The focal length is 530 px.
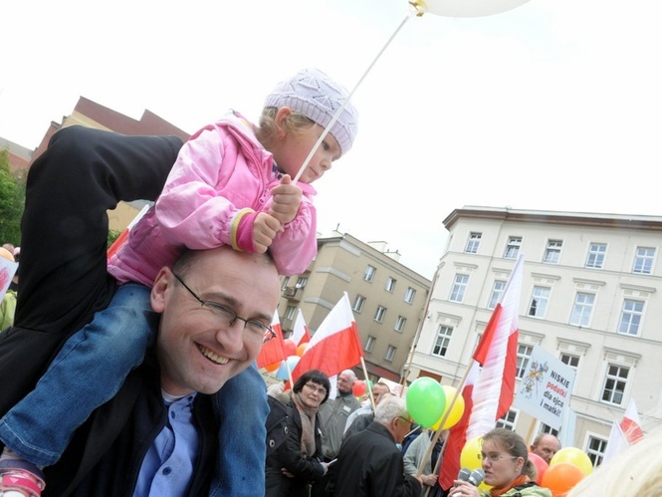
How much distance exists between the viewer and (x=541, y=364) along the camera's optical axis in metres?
7.74

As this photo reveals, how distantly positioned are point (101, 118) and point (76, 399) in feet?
164

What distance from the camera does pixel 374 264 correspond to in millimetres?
49349

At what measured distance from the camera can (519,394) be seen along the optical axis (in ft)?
24.9

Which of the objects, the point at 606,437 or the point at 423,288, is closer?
the point at 606,437

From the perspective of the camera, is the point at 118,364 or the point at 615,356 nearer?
the point at 118,364

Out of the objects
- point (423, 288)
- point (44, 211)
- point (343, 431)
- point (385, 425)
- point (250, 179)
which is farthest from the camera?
point (423, 288)

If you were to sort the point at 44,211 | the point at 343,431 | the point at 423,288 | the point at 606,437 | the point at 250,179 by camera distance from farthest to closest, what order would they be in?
the point at 423,288
the point at 606,437
the point at 343,431
the point at 250,179
the point at 44,211

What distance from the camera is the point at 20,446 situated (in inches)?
51.6

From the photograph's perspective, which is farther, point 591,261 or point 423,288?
point 423,288

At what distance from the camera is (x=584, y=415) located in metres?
29.3

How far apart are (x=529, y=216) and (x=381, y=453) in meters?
34.1

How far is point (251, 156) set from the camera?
5.77ft

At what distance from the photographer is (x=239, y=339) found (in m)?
1.59

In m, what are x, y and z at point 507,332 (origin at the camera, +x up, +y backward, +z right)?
(-1.06, -6.72, 2.24)

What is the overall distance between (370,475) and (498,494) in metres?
1.06

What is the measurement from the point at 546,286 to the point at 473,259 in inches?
201

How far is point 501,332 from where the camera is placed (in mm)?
6710

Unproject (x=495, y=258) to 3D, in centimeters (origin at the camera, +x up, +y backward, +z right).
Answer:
(-67, -3597, 1115)

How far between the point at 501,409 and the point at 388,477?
2782 millimetres

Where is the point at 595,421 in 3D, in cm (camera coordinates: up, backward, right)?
(-944, -2891, 1443)

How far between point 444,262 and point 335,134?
3789 cm

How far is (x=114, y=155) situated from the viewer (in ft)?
4.85
